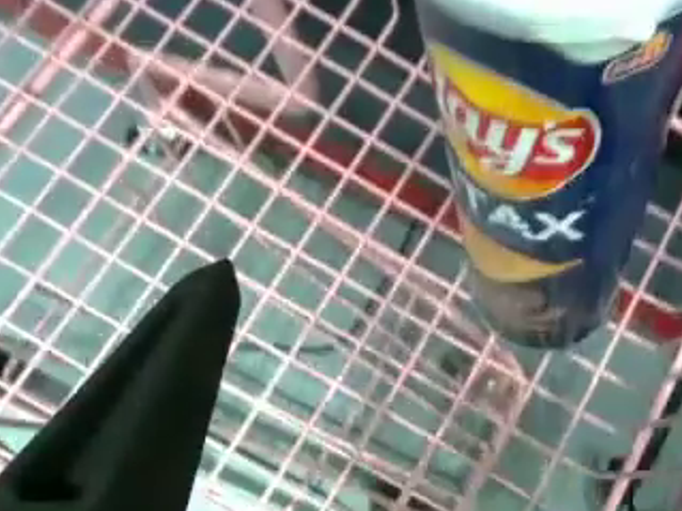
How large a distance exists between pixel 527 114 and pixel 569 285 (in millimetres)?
94

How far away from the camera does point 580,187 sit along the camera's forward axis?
0.175 metres

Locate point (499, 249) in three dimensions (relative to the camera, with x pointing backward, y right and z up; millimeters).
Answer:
(-217, 51, 2)

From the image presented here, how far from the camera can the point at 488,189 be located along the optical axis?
0.619 ft

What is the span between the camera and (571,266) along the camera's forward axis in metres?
0.216

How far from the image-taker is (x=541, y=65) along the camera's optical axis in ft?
0.451

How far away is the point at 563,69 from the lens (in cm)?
13.7

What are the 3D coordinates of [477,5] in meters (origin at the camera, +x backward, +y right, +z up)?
(-0.133, 0.026, 0.047)

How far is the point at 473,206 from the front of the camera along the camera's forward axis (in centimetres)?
20.6

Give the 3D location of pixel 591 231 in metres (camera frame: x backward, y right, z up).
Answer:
(-0.199, 0.075, 0.007)

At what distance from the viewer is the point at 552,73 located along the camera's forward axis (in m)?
0.139

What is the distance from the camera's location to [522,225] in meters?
0.196

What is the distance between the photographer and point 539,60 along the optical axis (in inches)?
5.38
